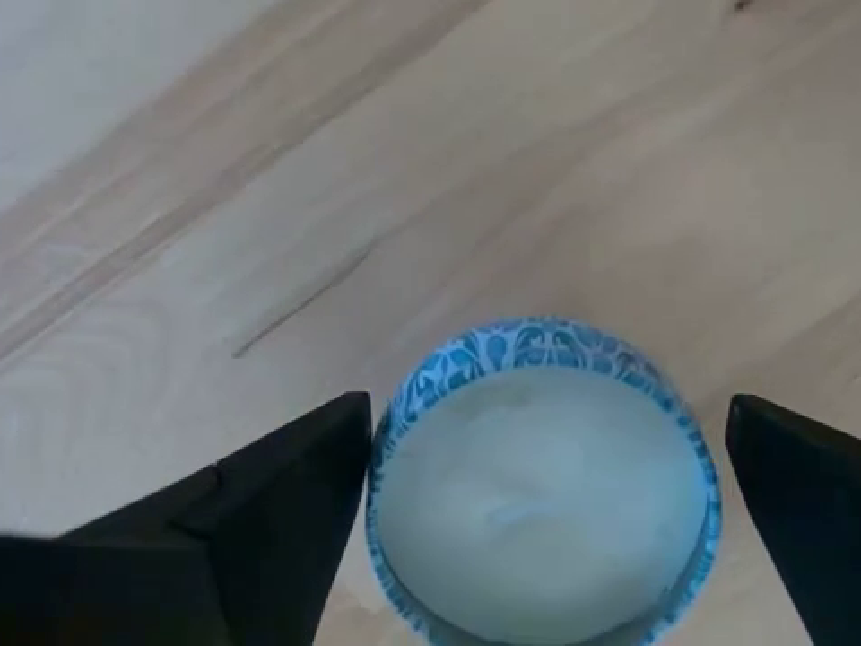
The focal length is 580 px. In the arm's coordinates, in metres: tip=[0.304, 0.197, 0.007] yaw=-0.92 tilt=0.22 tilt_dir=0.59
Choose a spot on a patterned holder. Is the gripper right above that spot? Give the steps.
Patterned holder: at (501, 347)
Spot straight below the gripper: (557, 419)
Gap right in the image ≈ -0.011 m
Gap up in the image ≈ 0.017 m
Image right, in the arm's axes = (cos(yaw), sin(yaw)) = (cos(-0.92), sin(-0.92)) = (0.606, -0.796)
Image up, in the arm's axes = (-sin(yaw), cos(yaw)) = (0.796, 0.606)
Move = gap right * image right + gap up * image up = -0.011 * (0.606, -0.796) + 0.017 * (0.796, 0.606) = (0.007, 0.019) m
Goal = tip + move = (0.304, 0.197) + (0.007, 0.019) = (0.311, 0.216) m
Length of the move = sqrt(0.007^2 + 0.019^2) = 0.02025 m
Lined up (within 0.02 m)? 0.02025 >= 0.02, so no
